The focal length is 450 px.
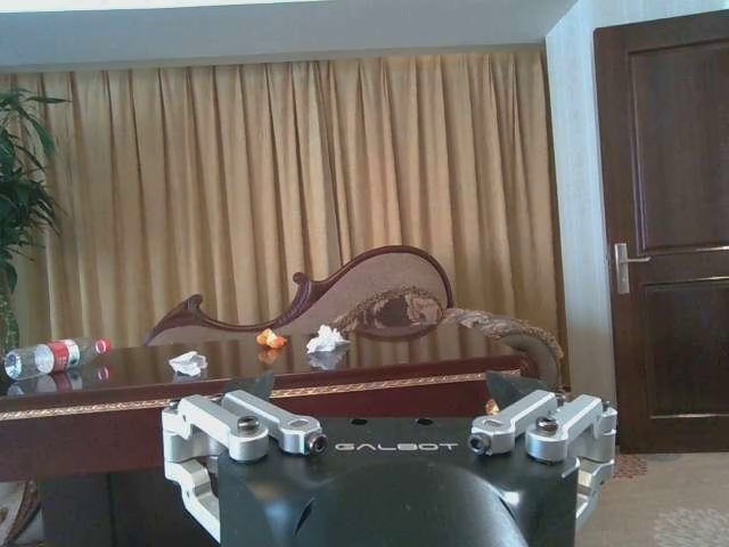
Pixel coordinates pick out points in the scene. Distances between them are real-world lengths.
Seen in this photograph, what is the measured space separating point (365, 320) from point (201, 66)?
2044 mm

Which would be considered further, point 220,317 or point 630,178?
point 220,317

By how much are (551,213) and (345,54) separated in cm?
174.2

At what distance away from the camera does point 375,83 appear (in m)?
2.99

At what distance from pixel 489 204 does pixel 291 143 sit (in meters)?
1.39

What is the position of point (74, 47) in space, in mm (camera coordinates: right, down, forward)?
(-1578, -1264, 2451)

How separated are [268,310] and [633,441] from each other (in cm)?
214.8

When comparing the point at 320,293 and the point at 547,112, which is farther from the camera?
the point at 547,112

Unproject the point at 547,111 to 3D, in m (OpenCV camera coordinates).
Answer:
(1.284, -1.126, 3.040)

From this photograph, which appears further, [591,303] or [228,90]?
[228,90]

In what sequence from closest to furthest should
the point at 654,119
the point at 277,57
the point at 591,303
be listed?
the point at 654,119
the point at 591,303
the point at 277,57

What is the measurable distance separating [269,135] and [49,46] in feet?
4.12

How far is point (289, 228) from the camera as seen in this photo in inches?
114.29

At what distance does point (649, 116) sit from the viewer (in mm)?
2065

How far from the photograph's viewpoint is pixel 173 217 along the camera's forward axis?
2.89 m

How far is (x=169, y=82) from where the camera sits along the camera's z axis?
2874 mm

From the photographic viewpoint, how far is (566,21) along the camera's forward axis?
2392 mm

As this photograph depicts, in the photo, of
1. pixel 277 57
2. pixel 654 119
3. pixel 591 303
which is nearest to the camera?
pixel 654 119

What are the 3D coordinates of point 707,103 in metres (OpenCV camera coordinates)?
(1.594, -0.789, 2.029)

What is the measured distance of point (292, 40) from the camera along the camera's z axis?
255.2cm

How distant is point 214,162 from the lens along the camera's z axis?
2.90 metres

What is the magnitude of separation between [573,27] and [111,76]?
9.090 feet

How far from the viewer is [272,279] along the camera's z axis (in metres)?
2.92
